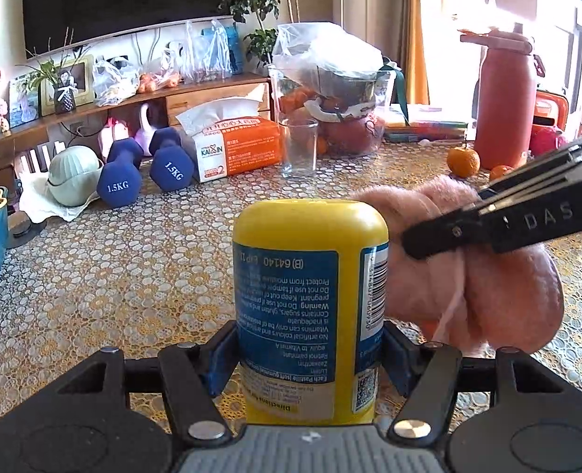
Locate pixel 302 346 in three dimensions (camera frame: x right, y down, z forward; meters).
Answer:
(0.003, 0.032, 0.100)

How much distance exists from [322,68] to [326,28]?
0.223 ft

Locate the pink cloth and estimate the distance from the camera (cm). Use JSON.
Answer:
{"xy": [476, 287], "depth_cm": 15.7}

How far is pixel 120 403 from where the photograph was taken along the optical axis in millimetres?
63

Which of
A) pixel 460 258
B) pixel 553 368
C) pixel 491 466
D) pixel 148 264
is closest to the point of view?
pixel 491 466

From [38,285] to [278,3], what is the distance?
5.713 ft

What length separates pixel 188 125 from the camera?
480 mm

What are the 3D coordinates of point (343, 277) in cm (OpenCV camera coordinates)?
(1.5, 1.2, 9.7)

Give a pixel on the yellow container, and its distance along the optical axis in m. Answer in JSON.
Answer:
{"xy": [309, 305], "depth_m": 0.098}

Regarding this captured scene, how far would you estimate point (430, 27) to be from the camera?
1296mm

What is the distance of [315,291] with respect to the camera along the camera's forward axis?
9.7 cm

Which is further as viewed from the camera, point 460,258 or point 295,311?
point 460,258

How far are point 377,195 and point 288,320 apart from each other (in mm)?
107

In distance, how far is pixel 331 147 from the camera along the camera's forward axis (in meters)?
0.567

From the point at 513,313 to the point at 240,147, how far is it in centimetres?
42.2

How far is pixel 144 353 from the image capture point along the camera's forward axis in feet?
0.772

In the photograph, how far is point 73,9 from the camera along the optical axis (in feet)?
4.017

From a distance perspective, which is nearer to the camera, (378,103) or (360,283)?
(360,283)

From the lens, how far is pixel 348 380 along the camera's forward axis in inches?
4.08
